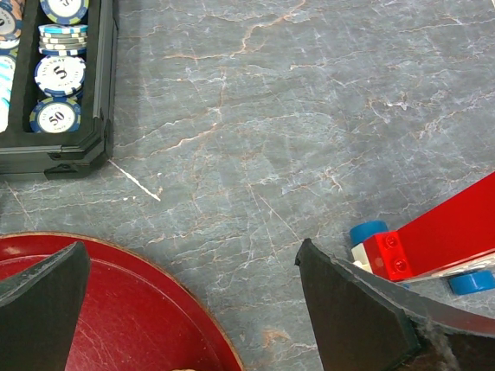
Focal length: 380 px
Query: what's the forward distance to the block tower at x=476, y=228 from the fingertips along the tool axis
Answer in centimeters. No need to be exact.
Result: ~3 centimeters.
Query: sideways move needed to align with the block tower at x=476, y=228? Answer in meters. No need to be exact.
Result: Right 0.14 meters.
